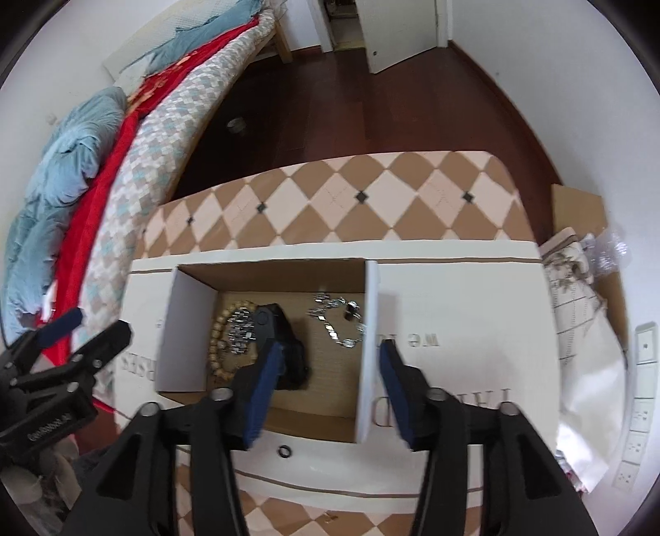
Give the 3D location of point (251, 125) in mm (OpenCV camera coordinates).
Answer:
(-404, -812, 1110)

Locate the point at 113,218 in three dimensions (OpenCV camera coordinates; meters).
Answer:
(-0.447, -0.129, 0.378)

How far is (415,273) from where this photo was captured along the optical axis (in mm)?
228

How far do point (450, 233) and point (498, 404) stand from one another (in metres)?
0.172

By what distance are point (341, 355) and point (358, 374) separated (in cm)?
2.3

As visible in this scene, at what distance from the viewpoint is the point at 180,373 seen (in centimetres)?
20.2

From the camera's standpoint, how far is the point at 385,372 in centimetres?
10.0

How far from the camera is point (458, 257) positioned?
22.3 centimetres

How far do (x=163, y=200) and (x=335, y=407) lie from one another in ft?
1.763

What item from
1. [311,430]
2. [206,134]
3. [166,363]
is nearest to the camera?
[311,430]

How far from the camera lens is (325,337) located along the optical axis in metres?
0.226

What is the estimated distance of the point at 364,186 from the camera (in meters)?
0.271

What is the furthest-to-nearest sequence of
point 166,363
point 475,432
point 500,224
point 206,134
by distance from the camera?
point 206,134 > point 500,224 > point 166,363 > point 475,432

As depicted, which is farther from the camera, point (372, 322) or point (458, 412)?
point (372, 322)

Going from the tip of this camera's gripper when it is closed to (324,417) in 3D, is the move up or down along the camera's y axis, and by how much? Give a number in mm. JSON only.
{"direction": "down", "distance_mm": 80}

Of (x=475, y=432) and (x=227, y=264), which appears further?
(x=227, y=264)

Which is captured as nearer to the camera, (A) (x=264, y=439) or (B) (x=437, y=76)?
(A) (x=264, y=439)

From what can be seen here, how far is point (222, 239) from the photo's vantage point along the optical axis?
293 mm

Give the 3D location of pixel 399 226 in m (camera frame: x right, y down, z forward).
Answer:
(0.071, -0.054, 0.246)

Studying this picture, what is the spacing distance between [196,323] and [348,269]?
0.164 m

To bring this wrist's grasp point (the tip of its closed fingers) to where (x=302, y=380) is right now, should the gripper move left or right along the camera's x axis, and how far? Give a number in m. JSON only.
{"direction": "left", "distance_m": 0.024}

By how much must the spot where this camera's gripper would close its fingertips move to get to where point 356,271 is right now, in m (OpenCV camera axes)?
(0.019, -0.043, 0.058)

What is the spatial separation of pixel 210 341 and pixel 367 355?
18.5 cm

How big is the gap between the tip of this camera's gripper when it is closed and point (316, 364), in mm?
100

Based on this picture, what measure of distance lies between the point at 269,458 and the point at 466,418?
0.213 meters

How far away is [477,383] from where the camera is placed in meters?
0.182

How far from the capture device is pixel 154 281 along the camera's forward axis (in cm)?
30.3
